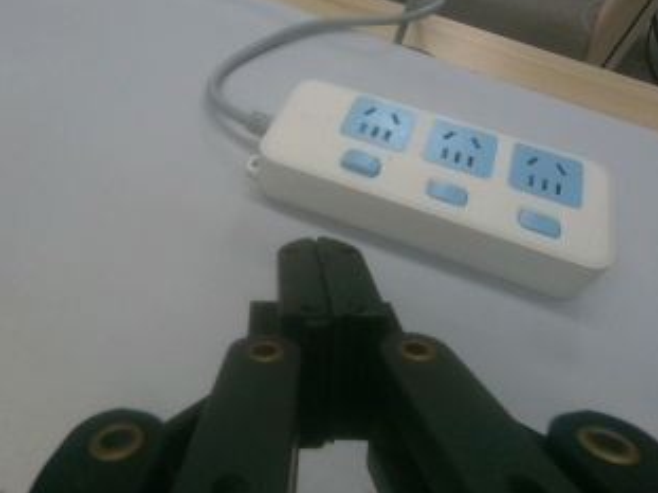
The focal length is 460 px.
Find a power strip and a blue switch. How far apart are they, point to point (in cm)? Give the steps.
Power strip: pixel (453, 187), depth ~ 21.3 cm
Blue switch: pixel (534, 221), depth ~ 20.4 cm
Gap across the image ~ 3.6 cm
Depth gap = 21.3 - 20.4 = 0.9 cm
Straight-line distance = sqrt(gap across the image**2 + depth gap**2) = sqrt(3.6**2 + 0.9**2) = 3.7 cm
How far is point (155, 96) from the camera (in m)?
0.287
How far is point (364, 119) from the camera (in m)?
0.238
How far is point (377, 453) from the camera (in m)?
0.076
